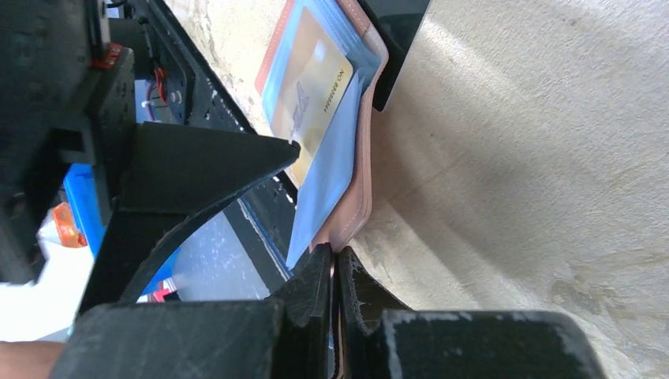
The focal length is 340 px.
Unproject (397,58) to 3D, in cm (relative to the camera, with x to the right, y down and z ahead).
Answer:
(2.6, -6.2, 15.6)

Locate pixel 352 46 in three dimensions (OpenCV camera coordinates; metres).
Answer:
(0.005, -0.067, 0.156)

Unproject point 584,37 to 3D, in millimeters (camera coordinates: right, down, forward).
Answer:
(74, -48, 103)

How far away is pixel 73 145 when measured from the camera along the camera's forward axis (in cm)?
11.3

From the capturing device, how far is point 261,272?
320mm

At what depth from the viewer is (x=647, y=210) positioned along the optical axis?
0.103 m

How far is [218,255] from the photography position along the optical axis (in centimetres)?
40.6

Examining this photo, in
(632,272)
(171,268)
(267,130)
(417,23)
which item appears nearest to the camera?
(632,272)

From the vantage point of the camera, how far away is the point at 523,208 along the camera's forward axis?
131 millimetres

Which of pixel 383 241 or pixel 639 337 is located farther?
pixel 383 241

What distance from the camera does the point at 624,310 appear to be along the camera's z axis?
11.4 cm

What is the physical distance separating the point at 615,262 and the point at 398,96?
10.6cm

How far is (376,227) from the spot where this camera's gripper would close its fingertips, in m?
0.054

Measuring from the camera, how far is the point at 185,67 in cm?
32.9

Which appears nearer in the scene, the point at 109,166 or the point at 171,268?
the point at 109,166

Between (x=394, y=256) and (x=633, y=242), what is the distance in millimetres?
107

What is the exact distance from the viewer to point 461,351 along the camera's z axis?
31 mm

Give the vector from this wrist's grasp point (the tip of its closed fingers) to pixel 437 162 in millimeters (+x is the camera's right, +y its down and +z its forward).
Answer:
(45, -41, 6)

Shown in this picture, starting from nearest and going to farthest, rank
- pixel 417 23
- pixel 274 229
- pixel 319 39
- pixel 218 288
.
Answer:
pixel 417 23 < pixel 319 39 < pixel 274 229 < pixel 218 288

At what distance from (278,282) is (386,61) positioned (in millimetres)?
212

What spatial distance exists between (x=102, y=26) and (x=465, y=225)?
16.2cm

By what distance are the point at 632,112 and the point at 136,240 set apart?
170 mm

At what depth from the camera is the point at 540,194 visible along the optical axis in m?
0.125

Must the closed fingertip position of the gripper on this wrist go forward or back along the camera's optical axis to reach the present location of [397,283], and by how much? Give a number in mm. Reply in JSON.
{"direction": "forward", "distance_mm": 49}

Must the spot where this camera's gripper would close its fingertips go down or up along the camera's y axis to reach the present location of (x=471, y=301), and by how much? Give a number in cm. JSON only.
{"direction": "down", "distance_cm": 2.4}

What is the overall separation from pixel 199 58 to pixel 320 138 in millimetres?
216
